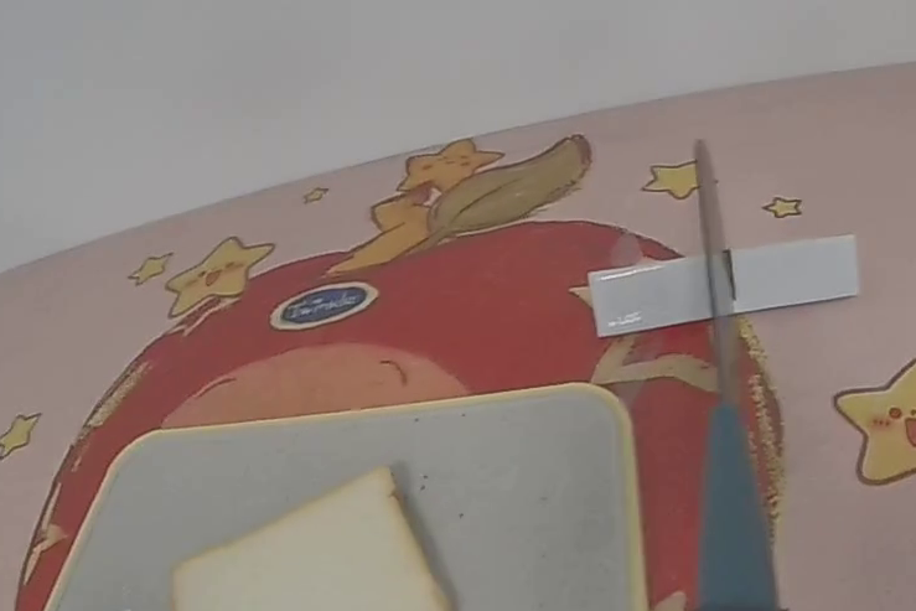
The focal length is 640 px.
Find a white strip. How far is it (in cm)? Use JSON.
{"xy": [802, 276], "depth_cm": 25.9}
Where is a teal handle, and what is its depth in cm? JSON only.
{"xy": [739, 549], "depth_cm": 14.3}
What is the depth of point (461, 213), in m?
0.390
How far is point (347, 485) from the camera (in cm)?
23.7
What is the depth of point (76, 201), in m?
0.499
